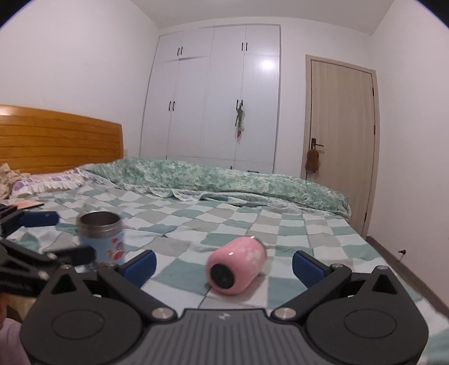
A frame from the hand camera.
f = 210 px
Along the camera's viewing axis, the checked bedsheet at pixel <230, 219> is 78.9 centimeters out.
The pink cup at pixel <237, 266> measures 7.8 centimeters across.
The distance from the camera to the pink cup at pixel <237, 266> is 30.8 centimeters.
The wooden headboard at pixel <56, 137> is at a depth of 120.2 centimeters.
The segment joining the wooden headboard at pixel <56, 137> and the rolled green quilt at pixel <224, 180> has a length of 141.7 centimeters.
